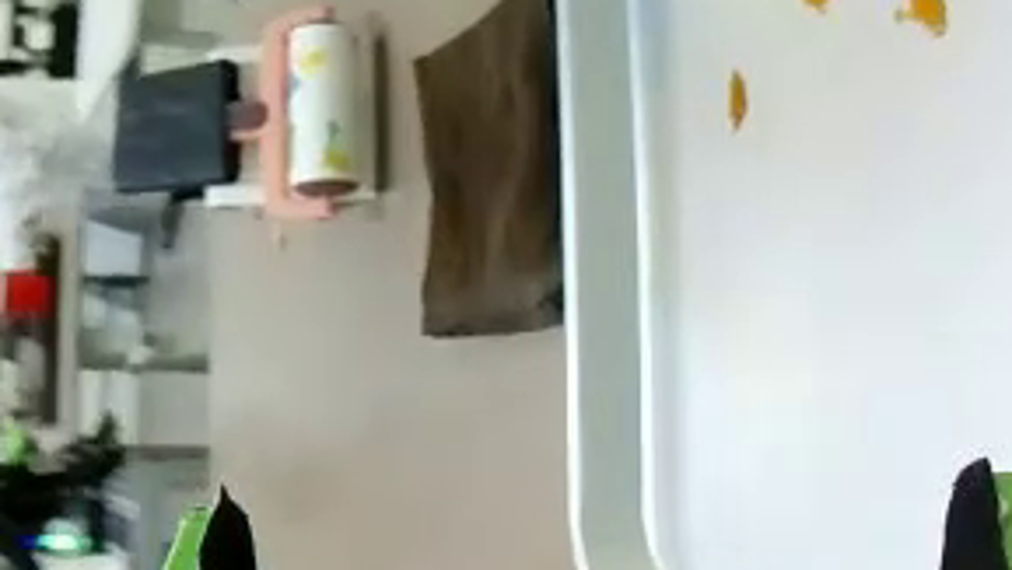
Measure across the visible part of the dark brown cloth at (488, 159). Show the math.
True size ≈ 15.8 cm
Edges: (483, 18), (496, 332)
Apparent size = √((496 − 483)² + (332 − 18)²) = 314 px
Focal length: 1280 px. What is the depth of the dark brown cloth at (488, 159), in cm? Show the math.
Depth = focal length × true size / apparent size = 1280 × 15.8 / 314 = 64.4 cm
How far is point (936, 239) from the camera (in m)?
0.34
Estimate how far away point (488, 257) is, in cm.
60.6
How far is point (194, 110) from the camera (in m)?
0.79
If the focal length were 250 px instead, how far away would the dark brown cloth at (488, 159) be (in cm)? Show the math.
Depth = focal length × true size / apparent size = 250 × 15.8 / 314 = 12.6 cm
